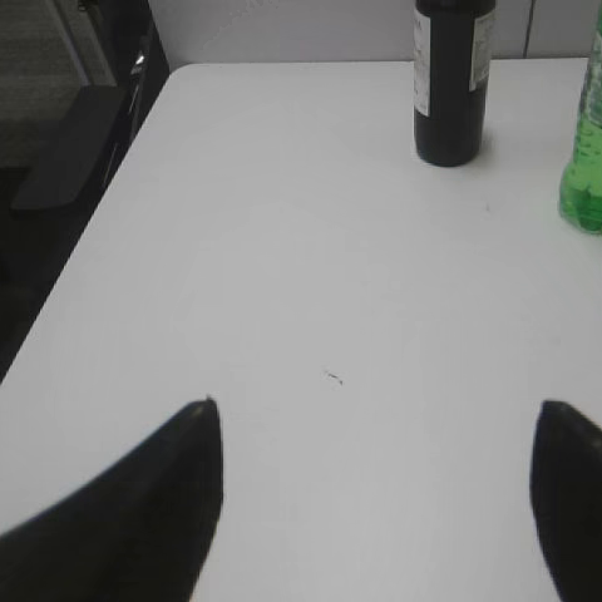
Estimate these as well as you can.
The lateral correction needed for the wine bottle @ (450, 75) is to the right.
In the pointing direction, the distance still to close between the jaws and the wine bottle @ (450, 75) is 38.9 cm.
